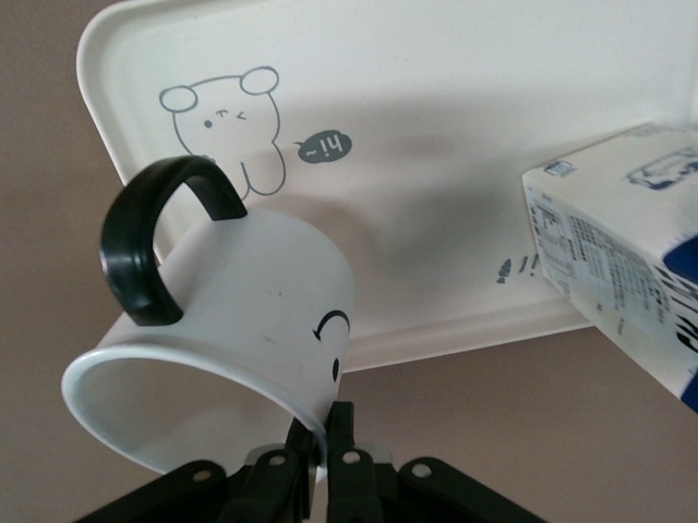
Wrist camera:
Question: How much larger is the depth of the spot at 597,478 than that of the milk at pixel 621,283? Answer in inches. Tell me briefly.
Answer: by 7.0 inches

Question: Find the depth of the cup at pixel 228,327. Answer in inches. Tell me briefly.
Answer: 4.9 inches or so.

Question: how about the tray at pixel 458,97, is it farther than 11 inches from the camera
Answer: Nope.

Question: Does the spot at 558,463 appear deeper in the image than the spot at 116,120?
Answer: Yep.

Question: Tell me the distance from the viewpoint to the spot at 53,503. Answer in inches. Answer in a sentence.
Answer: It's roughly 13.2 inches from the lens.

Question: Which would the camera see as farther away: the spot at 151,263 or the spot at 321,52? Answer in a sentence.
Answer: That would be the spot at 321,52.

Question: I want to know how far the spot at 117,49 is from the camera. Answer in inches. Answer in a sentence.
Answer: I'd say 7.7 inches.

